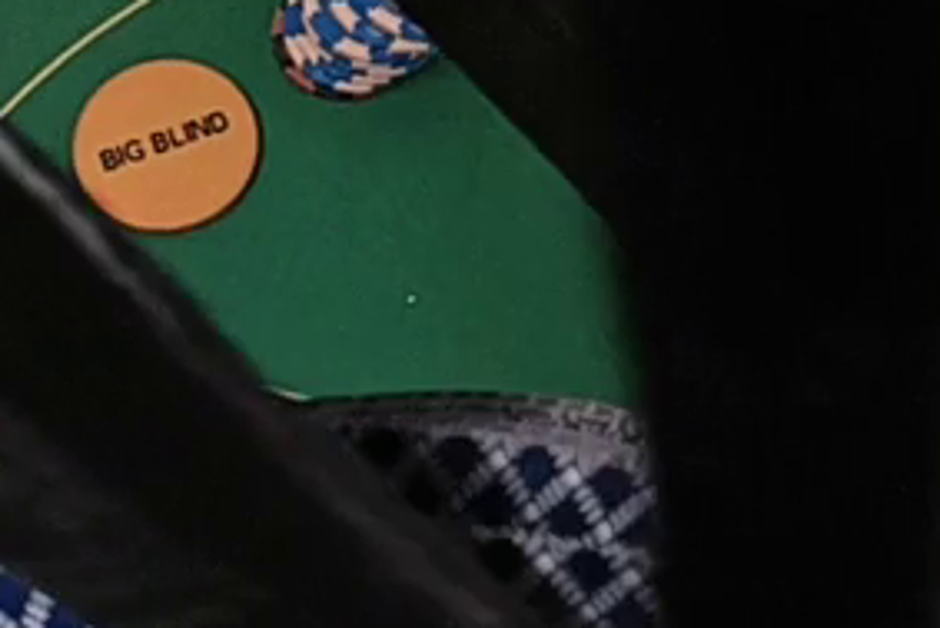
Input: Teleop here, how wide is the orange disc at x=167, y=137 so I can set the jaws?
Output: My estimate is 4.9 centimeters.
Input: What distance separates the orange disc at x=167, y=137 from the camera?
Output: The depth is 28.5 centimeters.
